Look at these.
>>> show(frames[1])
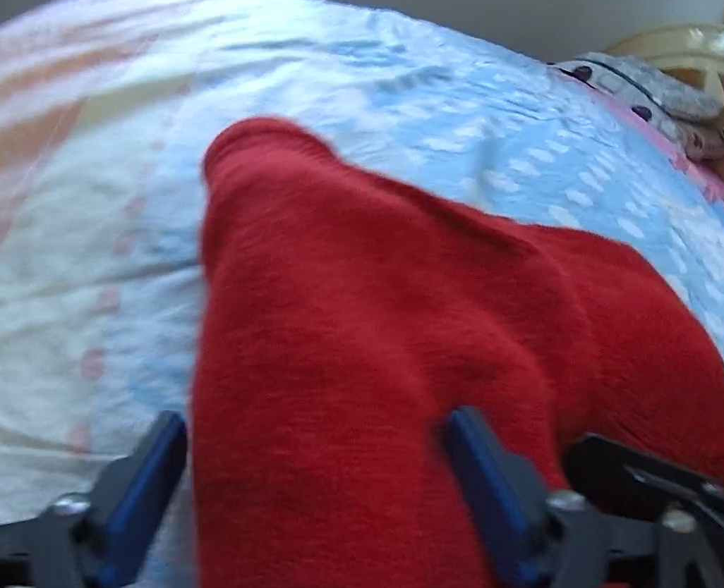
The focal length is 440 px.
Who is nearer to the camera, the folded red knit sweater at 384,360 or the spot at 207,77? The folded red knit sweater at 384,360
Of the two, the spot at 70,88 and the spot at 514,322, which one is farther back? The spot at 70,88
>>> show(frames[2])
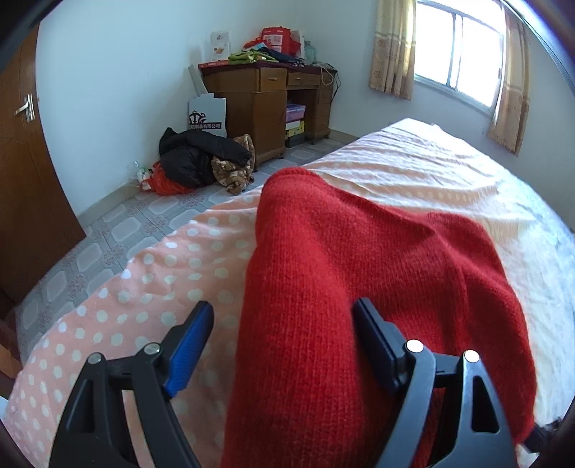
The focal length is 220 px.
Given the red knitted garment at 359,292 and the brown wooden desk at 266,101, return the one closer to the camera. The red knitted garment
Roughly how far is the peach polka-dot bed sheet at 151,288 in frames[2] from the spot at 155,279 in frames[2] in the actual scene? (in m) Around 0.008 m
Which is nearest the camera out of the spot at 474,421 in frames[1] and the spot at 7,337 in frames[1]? The spot at 474,421 in frames[1]
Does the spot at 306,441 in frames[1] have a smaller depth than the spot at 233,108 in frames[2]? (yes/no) Yes
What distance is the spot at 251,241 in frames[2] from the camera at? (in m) Around 0.171 m
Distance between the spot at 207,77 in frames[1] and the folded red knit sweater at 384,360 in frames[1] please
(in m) Around 0.338 m
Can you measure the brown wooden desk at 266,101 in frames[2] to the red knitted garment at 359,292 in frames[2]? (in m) Around 1.462 m
